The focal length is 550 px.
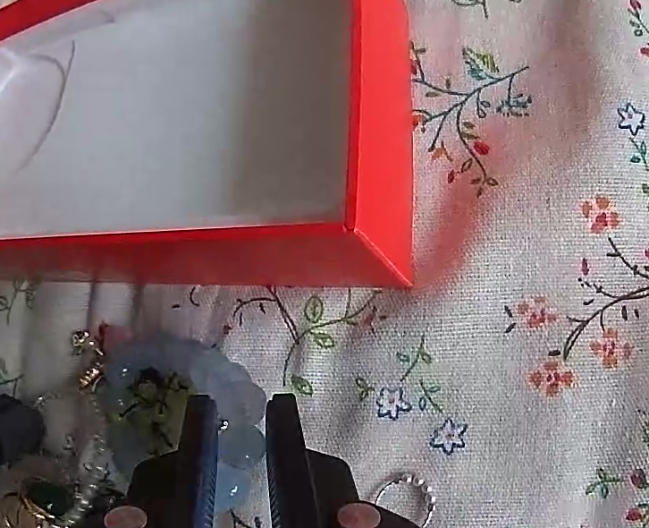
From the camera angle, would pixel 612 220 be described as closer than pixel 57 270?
Yes

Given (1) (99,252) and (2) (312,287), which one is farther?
(2) (312,287)

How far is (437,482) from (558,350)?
0.047 meters

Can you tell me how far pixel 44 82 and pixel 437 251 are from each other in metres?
0.149

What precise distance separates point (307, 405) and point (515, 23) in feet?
0.448

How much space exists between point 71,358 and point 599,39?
0.213m

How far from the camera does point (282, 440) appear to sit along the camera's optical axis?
9.9 cm

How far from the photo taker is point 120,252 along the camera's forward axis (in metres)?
0.129

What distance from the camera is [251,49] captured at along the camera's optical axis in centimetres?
13.7

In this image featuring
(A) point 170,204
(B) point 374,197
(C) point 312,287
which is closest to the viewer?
(B) point 374,197

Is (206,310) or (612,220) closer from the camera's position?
(612,220)

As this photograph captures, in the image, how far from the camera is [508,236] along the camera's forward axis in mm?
146

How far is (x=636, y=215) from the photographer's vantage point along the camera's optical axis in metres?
0.137

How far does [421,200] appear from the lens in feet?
0.523

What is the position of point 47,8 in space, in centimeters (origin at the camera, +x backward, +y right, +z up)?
(-16.3, -9.5, 9.3)

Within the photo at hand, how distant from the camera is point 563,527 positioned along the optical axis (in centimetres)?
12.5

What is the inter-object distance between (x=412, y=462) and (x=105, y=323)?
117mm

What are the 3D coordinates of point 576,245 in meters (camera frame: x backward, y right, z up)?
(-0.140, 0.069, 0.005)

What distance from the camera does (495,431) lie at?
13.6cm

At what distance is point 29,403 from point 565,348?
18.7 cm

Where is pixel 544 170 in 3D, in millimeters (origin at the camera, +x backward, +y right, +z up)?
(-146, 63, 26)

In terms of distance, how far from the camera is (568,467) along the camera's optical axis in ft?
0.422

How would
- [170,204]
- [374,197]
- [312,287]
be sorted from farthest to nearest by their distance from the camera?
[312,287], [170,204], [374,197]
